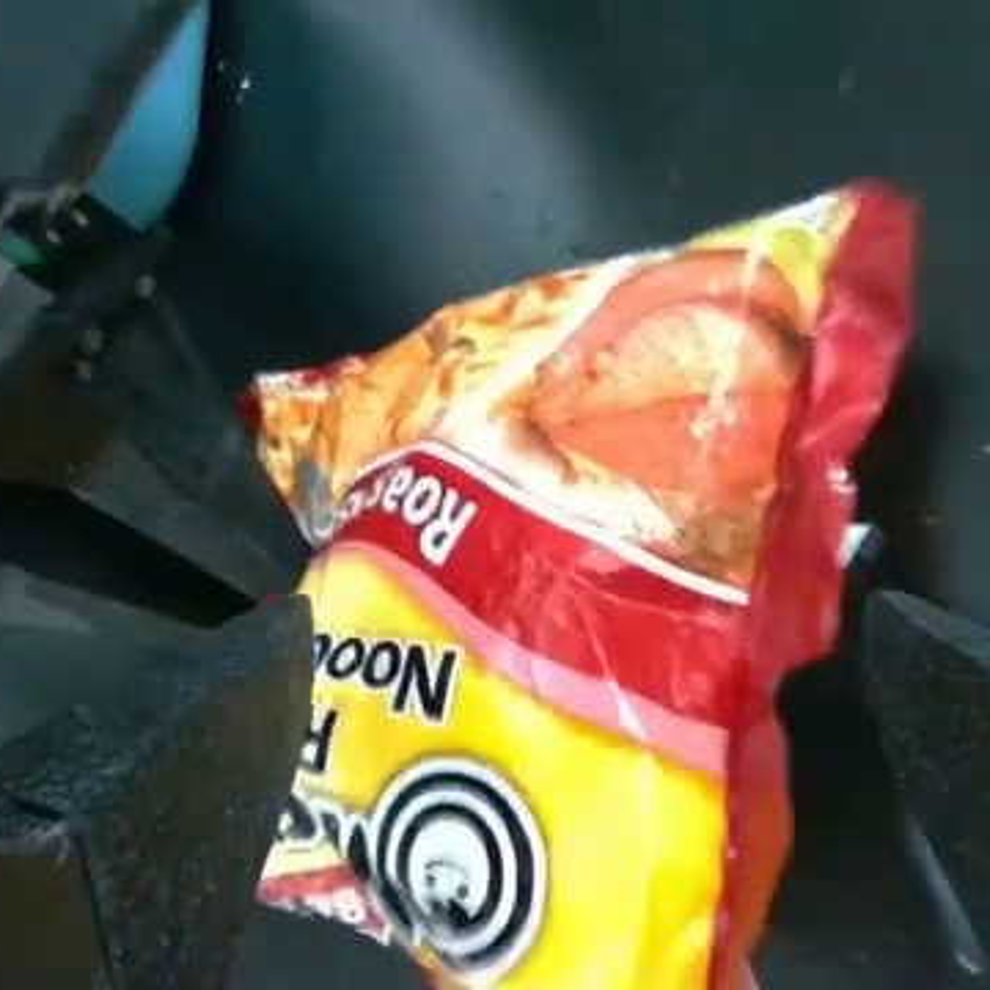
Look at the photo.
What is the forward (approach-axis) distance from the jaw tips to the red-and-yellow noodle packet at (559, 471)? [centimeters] 1.7 cm.
